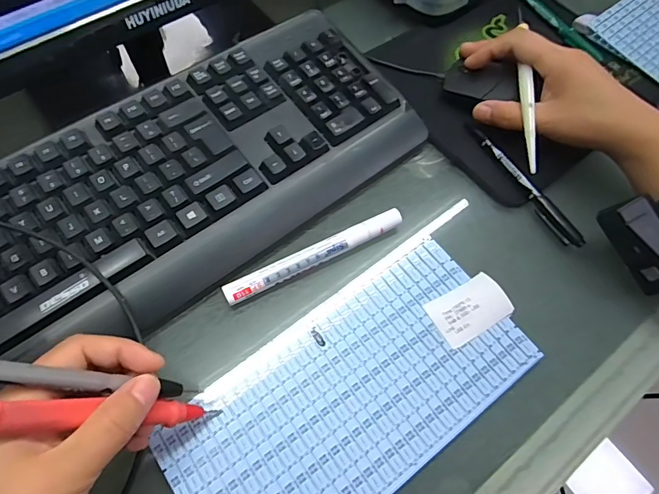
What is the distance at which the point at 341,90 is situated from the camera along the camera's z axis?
0.356 metres

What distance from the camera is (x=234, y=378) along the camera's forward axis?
278 mm

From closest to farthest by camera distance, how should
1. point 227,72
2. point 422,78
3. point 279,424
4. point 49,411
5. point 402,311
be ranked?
point 49,411, point 279,424, point 402,311, point 227,72, point 422,78

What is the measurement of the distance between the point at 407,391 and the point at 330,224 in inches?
5.36

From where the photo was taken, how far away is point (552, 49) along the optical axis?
0.337 m

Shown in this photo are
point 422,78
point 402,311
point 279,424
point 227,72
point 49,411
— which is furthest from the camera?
point 422,78

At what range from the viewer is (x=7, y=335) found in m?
0.247

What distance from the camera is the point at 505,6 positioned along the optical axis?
0.479 m

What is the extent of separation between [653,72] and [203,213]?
0.453 m

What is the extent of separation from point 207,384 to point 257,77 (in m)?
0.239

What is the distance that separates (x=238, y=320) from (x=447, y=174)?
0.211 meters

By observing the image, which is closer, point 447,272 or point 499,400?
point 499,400

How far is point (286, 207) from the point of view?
323 millimetres

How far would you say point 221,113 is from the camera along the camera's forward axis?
0.330 metres

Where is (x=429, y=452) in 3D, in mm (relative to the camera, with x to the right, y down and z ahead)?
(62, 128, 266)

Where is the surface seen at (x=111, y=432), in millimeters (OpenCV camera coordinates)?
(-102, 86, 194)

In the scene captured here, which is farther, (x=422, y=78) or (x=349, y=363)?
(x=422, y=78)

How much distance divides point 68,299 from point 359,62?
0.299m

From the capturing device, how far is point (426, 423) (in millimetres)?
274

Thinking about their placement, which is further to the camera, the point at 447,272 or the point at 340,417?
the point at 447,272

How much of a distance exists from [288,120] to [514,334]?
0.233m

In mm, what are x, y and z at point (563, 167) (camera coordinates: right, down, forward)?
(206, -70, 388)

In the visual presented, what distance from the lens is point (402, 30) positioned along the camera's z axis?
0.439m
